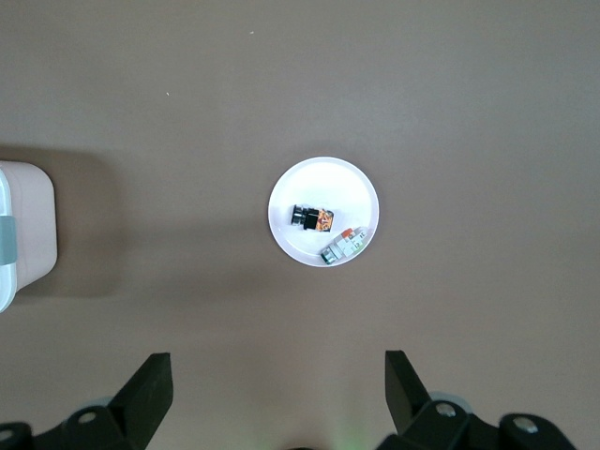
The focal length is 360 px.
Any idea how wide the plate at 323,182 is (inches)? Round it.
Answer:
about 7in
